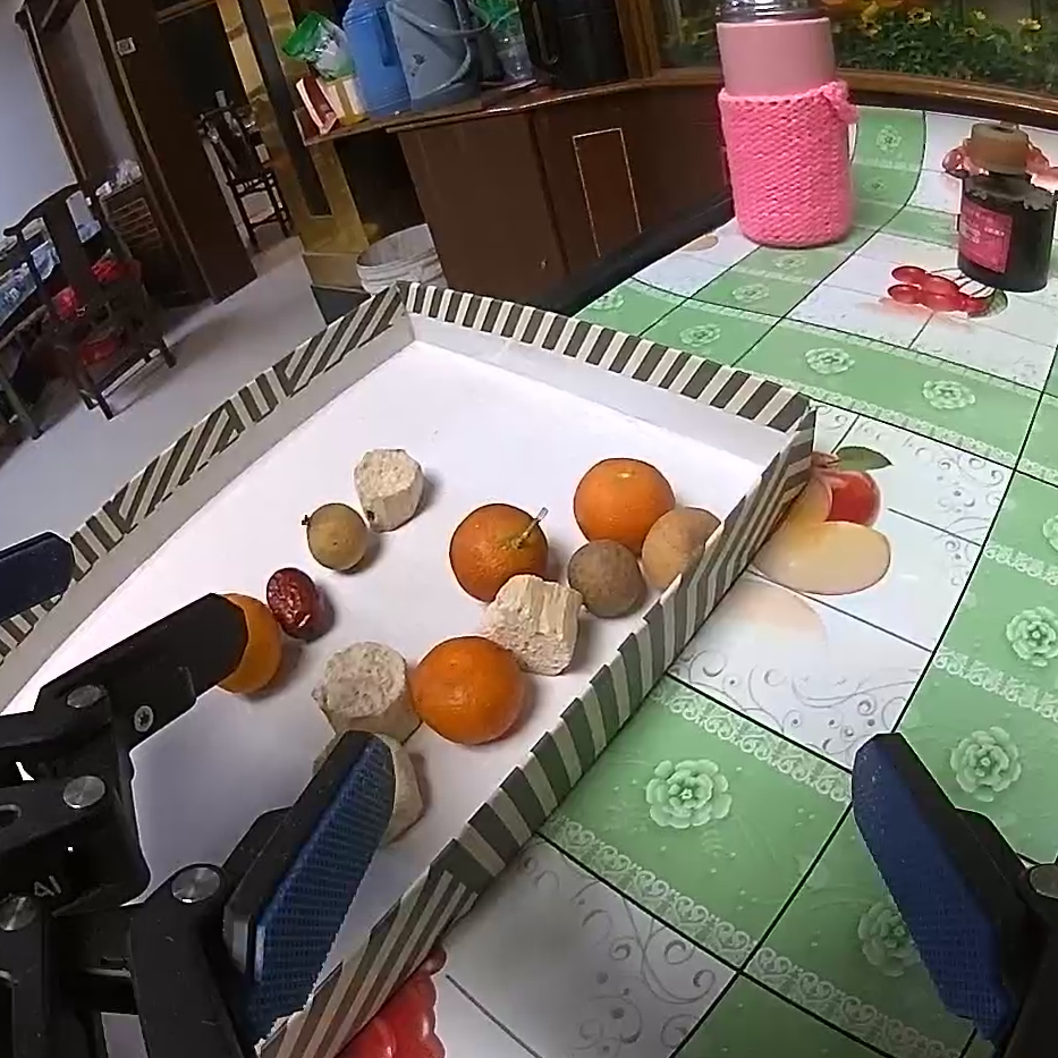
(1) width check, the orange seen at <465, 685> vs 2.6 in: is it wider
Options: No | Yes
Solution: No
